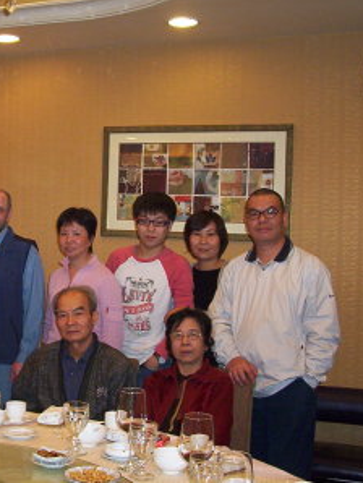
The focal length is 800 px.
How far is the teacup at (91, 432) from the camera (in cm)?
234.2
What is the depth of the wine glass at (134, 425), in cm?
221.3
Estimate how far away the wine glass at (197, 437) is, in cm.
192.5
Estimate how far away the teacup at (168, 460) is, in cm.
209.2
